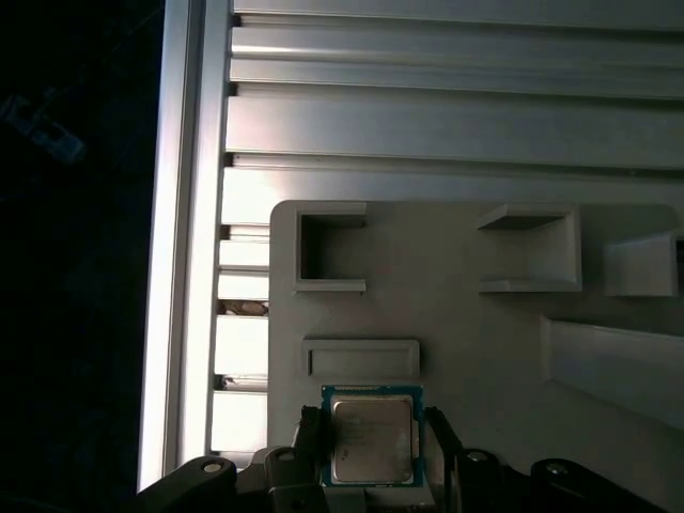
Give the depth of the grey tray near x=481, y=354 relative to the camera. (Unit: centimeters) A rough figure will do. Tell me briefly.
In camera coordinates, the grey tray near x=481, y=354 has a depth of 22 cm.
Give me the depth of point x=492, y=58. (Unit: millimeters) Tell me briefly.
Along the camera's viewing axis, point x=492, y=58 is 235 mm out.
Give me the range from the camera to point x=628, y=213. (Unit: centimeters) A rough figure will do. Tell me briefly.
From where the picture was taken, point x=628, y=213 is about 22 cm away.
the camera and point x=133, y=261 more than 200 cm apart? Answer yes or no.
No
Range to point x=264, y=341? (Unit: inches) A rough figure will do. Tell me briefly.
Point x=264, y=341 is at a depth of 9 in.
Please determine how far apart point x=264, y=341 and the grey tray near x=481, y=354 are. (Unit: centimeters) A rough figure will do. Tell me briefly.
The distance of point x=264, y=341 from the grey tray near x=481, y=354 is about 11 cm.
